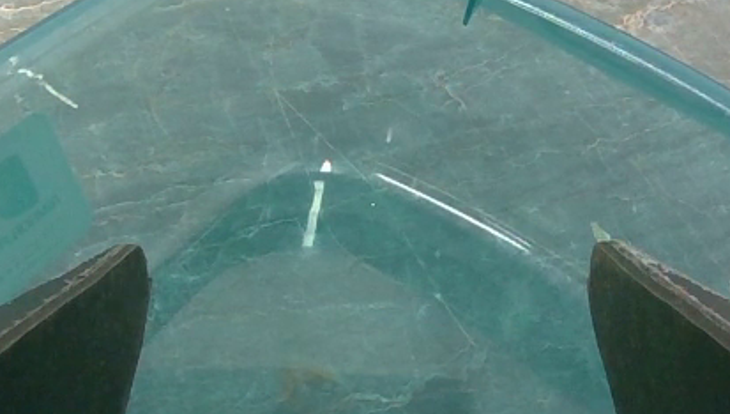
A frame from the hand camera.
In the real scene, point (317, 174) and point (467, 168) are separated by 55 mm, point to point.
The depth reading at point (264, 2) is 230 mm.
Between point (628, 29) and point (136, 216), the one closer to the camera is point (136, 216).
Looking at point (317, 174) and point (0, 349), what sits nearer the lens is point (0, 349).
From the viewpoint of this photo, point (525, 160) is 264 mm away.
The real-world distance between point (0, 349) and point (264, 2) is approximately 158 mm.
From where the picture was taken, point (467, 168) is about 283 mm away.
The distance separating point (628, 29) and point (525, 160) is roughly 133 mm.
